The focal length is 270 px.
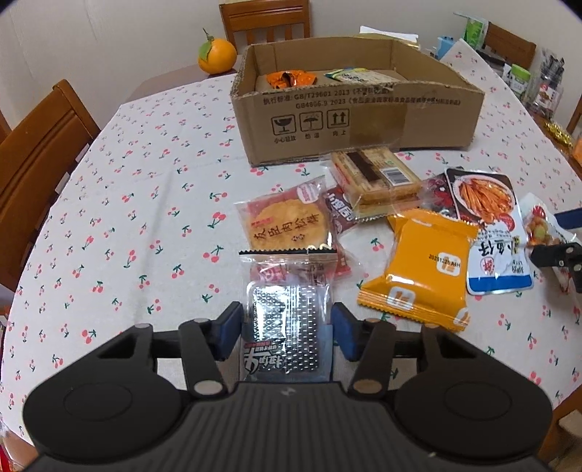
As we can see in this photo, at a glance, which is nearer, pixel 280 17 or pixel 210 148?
pixel 210 148

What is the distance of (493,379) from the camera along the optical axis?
0.051 m

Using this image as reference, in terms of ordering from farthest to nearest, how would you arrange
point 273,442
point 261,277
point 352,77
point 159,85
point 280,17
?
point 280,17 > point 159,85 > point 352,77 > point 261,277 > point 273,442

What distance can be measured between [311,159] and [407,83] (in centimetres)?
11.9

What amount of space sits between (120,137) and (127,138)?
25mm

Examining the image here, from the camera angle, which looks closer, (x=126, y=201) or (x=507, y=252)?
(x=507, y=252)

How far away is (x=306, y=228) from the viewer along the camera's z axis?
0.582ft

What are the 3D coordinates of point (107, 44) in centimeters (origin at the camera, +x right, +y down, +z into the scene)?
(-89.0, -98.8, 83.3)

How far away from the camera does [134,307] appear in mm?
181

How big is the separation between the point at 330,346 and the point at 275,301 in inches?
1.49

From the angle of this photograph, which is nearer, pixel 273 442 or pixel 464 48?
pixel 273 442

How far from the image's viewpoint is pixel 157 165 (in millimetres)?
283

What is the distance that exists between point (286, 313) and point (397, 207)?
0.110 meters

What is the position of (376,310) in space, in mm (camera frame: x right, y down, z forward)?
(57, 43, 164)

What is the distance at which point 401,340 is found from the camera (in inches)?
3.64

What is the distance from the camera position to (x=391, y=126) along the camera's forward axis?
0.743 ft

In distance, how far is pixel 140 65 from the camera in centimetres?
98.5

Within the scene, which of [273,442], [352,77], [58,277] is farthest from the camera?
[352,77]

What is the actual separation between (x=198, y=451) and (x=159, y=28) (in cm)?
144.7

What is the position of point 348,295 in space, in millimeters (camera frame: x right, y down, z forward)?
(40, 34, 173)

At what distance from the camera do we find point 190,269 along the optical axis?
19.7cm

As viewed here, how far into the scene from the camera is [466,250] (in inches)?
5.99

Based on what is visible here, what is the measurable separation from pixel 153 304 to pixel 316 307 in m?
0.123
